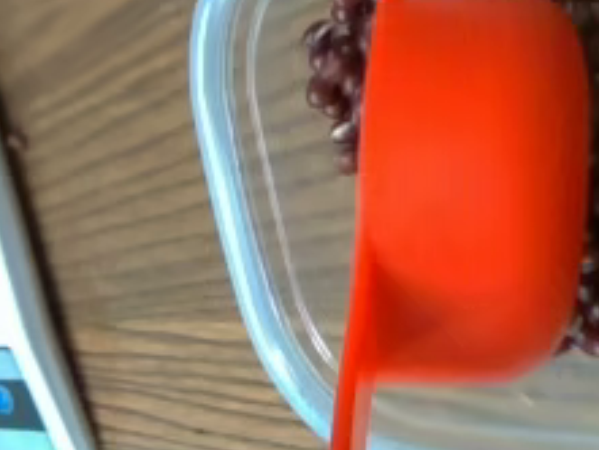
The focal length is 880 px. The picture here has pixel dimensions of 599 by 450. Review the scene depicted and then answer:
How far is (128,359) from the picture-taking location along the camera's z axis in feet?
1.13

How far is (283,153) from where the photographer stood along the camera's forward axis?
0.18m

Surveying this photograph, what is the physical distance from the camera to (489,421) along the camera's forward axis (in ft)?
0.74

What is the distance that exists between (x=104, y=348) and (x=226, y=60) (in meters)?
0.21

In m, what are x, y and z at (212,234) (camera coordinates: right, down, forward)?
(-0.028, 0.003, 0.297)

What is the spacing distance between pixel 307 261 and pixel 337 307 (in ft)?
0.04

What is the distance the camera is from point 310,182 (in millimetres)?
187

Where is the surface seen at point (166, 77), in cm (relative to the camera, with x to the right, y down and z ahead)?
(-4.3, -4.9, 29.4)

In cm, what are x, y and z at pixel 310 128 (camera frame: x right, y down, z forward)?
(0.3, -2.0, 18.6)

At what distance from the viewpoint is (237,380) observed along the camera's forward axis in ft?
1.00

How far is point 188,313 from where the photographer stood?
31.5cm

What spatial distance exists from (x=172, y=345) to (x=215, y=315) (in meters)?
0.03

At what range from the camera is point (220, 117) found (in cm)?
17.7

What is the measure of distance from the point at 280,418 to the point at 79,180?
0.12 metres

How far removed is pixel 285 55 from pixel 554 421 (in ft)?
0.38

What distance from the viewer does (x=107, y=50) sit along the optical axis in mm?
311

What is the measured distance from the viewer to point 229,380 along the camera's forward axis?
31.0cm
